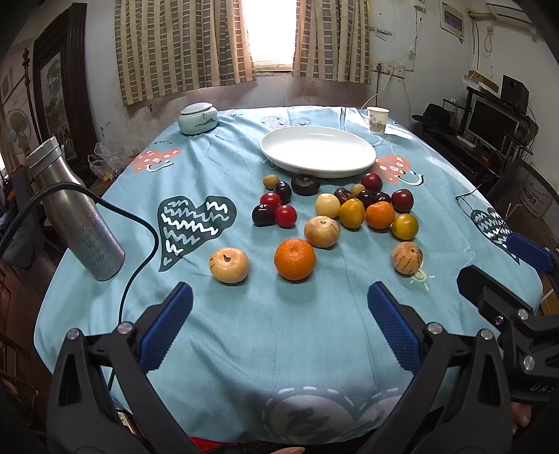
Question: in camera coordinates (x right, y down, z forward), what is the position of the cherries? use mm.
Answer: [1, -14, 296]

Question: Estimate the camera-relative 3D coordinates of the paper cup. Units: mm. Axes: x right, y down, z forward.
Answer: [302, -311, 557]

